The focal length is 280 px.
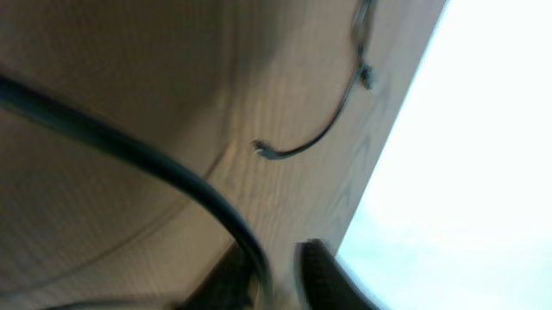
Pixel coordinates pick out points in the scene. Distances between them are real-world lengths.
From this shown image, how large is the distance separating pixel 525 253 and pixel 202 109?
1.720 ft

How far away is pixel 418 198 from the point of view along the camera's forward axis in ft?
1.684

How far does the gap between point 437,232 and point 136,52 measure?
0.565m

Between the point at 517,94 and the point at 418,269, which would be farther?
the point at 418,269

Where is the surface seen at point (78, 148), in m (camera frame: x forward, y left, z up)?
(0.131, 0.094, 0.003)

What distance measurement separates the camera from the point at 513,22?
1.051 ft

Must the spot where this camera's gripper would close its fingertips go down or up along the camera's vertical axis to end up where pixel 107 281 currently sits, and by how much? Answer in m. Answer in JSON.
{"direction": "down", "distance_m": 0.055}

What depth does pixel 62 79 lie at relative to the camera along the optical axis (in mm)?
112

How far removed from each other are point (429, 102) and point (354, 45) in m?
0.237

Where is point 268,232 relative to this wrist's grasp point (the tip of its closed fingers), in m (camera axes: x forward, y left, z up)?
(0.262, 0.011, -0.065)

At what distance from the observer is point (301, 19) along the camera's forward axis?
0.619ft

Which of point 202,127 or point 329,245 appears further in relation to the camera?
point 329,245

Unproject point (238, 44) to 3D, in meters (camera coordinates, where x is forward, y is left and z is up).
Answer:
(0.164, 0.023, 0.065)

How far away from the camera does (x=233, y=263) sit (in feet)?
0.241

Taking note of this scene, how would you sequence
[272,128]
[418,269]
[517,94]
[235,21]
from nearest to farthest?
[235,21] < [272,128] < [517,94] < [418,269]

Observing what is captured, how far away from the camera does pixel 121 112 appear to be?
13.6cm

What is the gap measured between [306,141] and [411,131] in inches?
10.28

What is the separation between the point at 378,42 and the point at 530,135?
9.78 inches

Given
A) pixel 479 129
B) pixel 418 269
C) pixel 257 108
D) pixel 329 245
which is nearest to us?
pixel 257 108

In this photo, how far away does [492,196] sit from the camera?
16.53 inches

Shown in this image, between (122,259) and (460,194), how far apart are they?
482 millimetres

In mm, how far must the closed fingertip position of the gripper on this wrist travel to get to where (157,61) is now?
106

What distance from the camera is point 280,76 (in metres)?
0.206

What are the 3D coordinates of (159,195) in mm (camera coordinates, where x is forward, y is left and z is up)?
(186, 79, -27)

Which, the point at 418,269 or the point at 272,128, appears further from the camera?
the point at 418,269

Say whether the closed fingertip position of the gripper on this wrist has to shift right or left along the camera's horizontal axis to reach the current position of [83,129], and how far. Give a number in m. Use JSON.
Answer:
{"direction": "left", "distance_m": 0.089}

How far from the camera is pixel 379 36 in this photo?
0.280 metres
